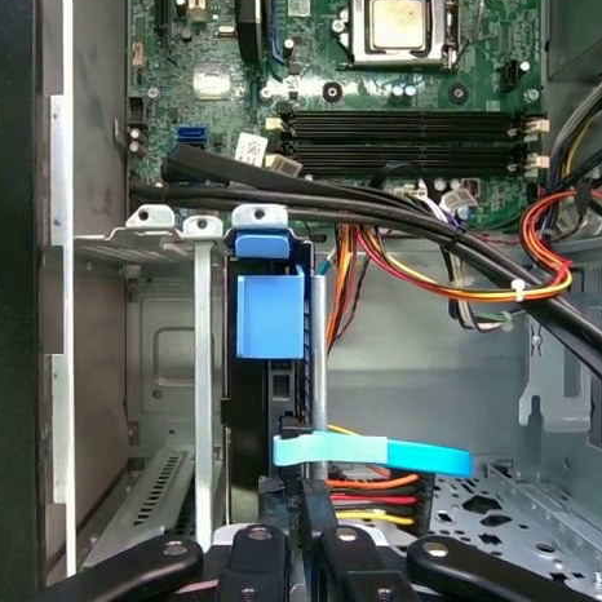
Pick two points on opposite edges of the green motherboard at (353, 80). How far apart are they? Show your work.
Real size ≈ 24.3 cm
Edges: (129, 80), (540, 80)
Size in the image = 540 − 129 = 411 px
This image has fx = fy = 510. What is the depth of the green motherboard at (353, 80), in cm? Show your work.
Distance = focal length × real size ÷ size in the image = 510 × 24.3 ÷ 411 = 30.2 cm
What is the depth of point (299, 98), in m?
0.298
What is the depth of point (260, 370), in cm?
16.4
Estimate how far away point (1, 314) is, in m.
0.142
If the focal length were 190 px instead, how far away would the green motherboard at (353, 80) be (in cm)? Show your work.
Distance = focal length × real size ÷ size in the image = 190 × 24.3 ÷ 411 = 11.2 cm
